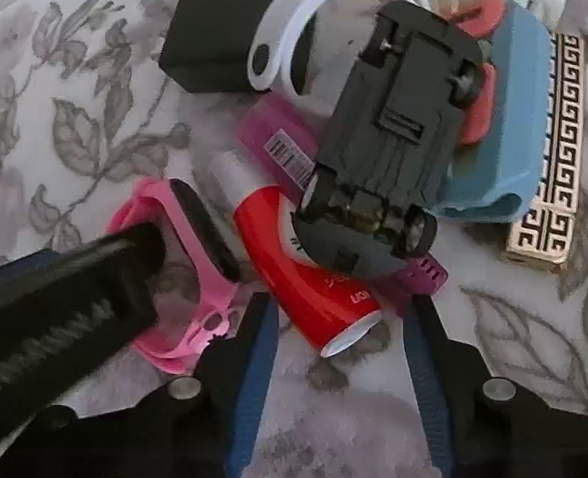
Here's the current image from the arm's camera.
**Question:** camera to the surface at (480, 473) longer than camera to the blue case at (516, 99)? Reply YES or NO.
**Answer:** NO.

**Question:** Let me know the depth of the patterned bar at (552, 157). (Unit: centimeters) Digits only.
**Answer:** 11.4

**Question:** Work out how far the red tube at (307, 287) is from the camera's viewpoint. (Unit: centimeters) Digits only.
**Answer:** 12.3

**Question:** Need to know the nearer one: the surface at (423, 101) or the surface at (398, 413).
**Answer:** surface at (423, 101)

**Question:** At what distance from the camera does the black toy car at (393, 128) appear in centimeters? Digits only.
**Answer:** 10.8

